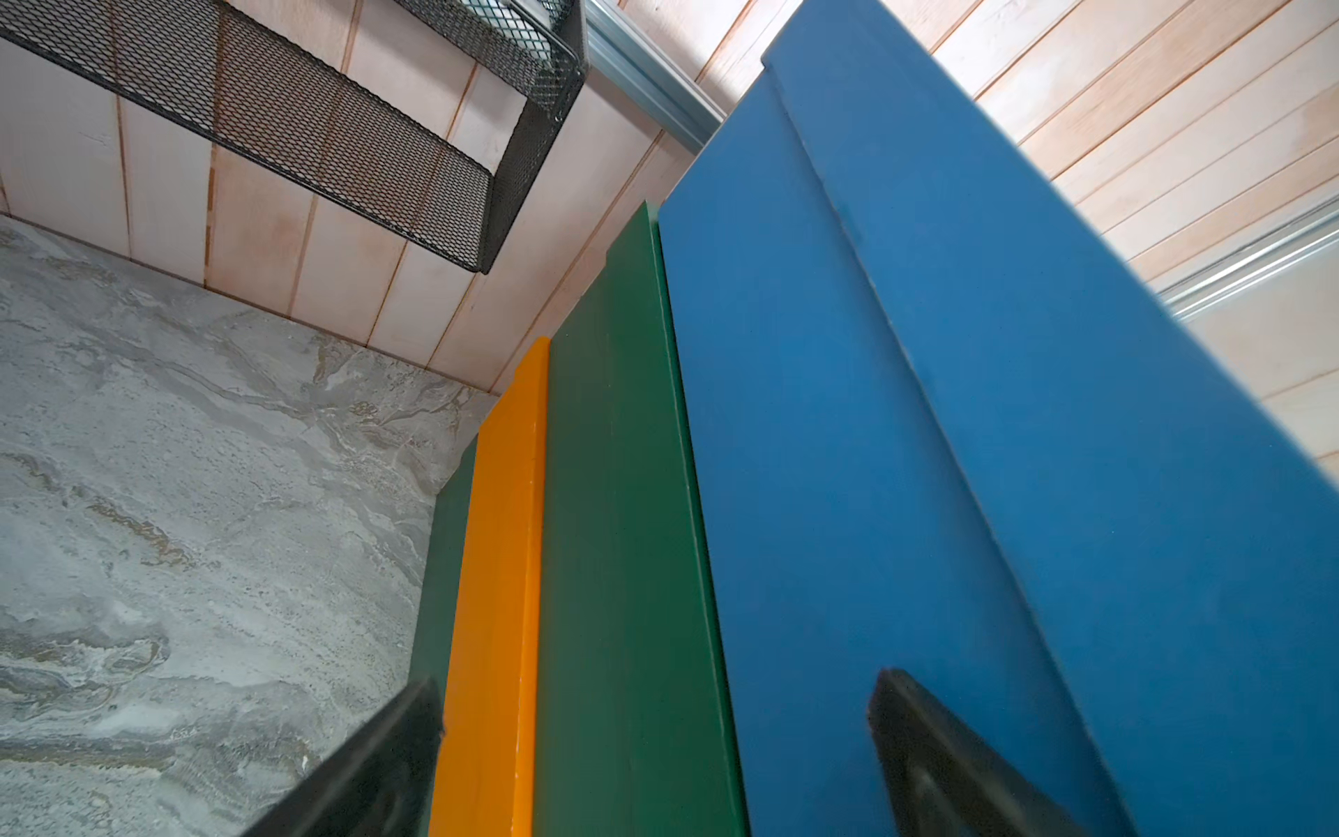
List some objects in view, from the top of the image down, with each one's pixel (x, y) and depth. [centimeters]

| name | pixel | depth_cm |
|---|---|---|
| green book | [635, 734] | 15.7 |
| orange book | [485, 773] | 22.0 |

